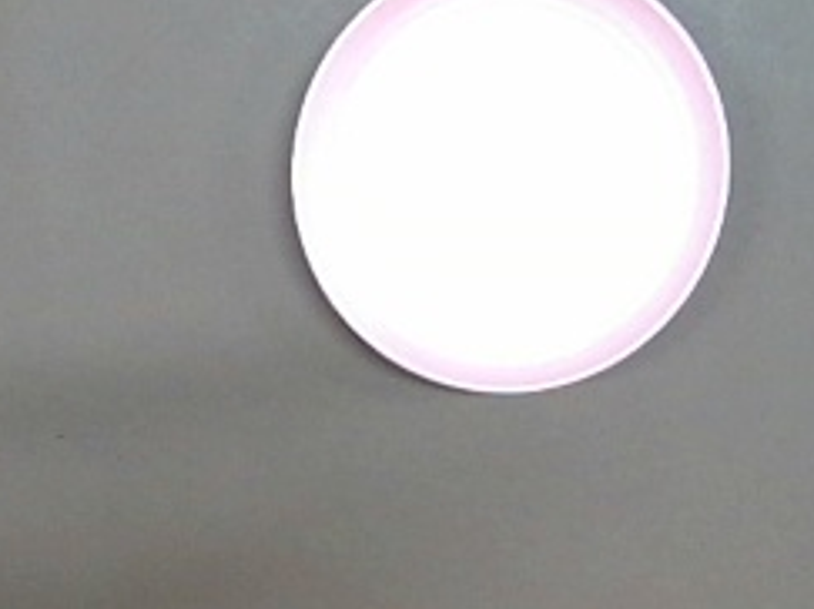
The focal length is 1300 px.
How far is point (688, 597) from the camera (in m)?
0.65
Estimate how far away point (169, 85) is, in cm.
59.7
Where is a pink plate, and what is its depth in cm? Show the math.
Location: (514, 125)
Endpoints: (354, 327), (666, 14)
Size in pixels = √((666 − 354)² + (327 − 14)²) = 442 px
Real size ≈ 19.5 cm
Depth = focal length × real size ÷ size in pixels = 1300 × 19.5 ÷ 442 = 57.4 cm
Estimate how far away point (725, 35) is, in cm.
58.6
